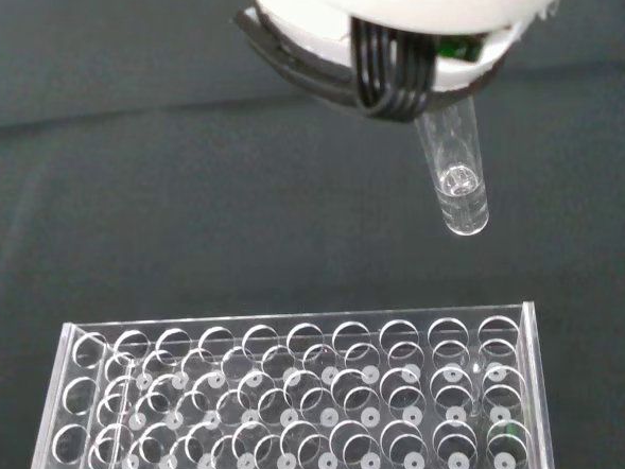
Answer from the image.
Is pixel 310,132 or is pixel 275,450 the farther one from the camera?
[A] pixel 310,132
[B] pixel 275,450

[A]

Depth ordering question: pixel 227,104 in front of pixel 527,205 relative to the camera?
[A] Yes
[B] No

[B]

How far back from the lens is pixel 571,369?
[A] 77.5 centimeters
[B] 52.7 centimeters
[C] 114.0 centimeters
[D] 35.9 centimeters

[D]

